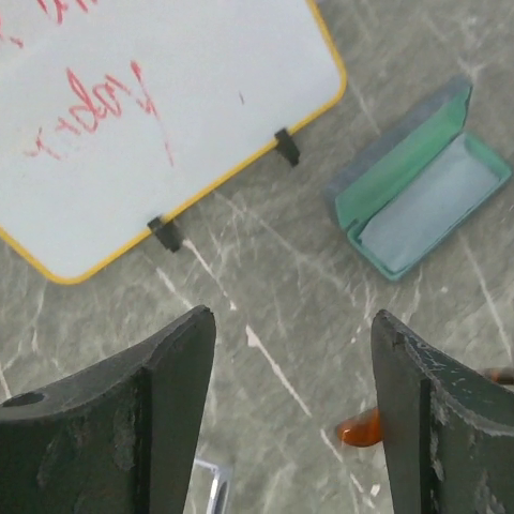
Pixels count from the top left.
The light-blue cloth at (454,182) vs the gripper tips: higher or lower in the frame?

higher

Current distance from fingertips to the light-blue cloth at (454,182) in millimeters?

337

